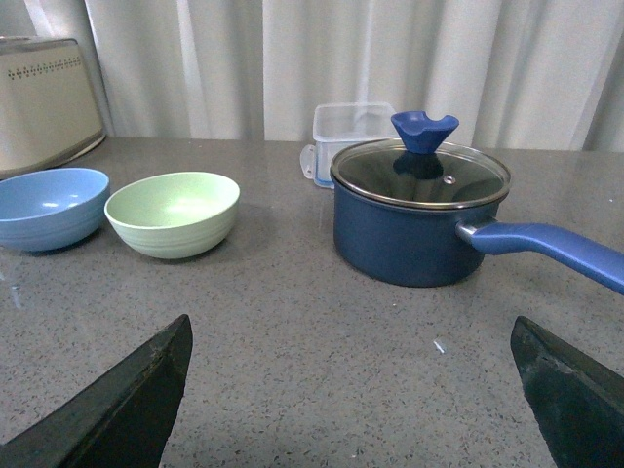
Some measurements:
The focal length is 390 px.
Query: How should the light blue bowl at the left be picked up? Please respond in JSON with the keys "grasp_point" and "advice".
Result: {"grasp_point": "rim", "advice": "Pinch the wall gently from above, keep the bowl level, and avoid bumping the neighbouring bowl."}
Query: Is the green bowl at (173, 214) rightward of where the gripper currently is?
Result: No.
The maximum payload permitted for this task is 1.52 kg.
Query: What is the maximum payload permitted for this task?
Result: The maximum permitted payload is 1.52 kg.
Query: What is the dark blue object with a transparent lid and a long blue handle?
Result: A cooking pot
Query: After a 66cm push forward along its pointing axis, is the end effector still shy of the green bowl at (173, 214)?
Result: No.
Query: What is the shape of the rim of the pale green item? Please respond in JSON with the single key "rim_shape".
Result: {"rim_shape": "round"}
